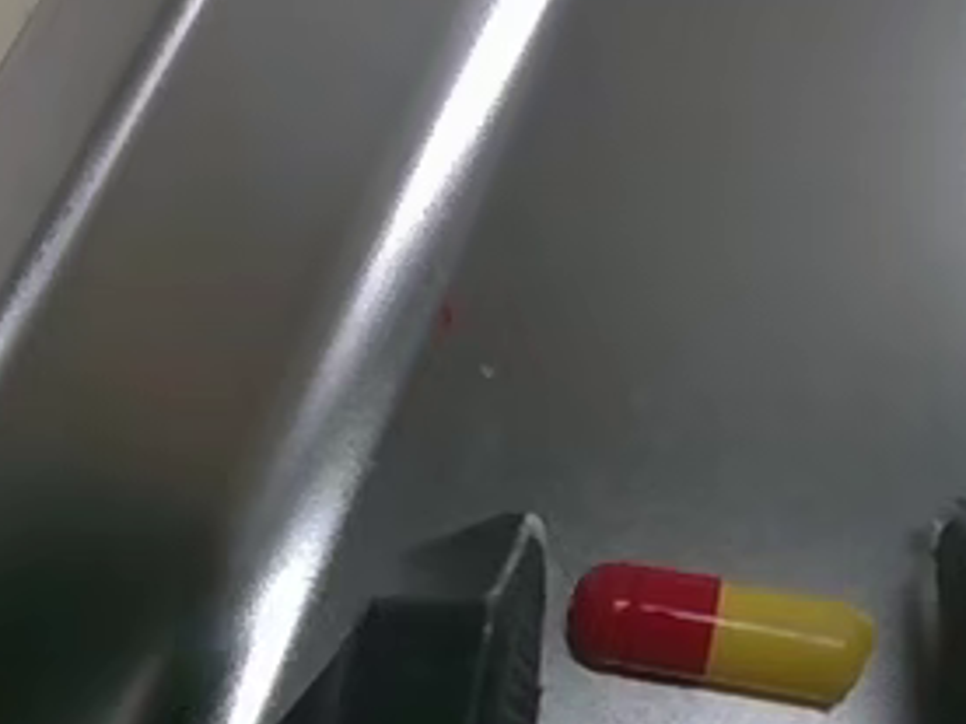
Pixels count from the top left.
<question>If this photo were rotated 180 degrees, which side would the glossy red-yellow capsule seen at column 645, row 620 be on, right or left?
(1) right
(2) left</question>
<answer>2</answer>
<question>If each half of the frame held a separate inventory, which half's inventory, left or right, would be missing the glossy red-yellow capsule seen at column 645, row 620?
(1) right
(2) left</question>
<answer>2</answer>
